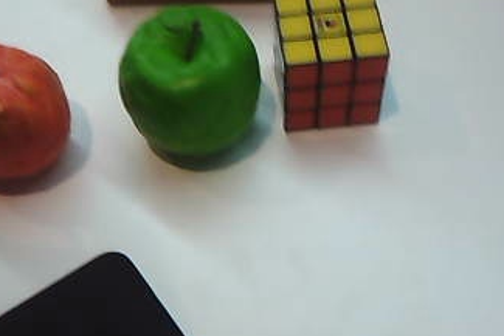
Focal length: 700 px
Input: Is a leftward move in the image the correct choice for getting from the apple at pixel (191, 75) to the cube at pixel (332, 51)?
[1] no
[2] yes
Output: 1
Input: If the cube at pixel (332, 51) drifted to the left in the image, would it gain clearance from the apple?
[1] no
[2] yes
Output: 1
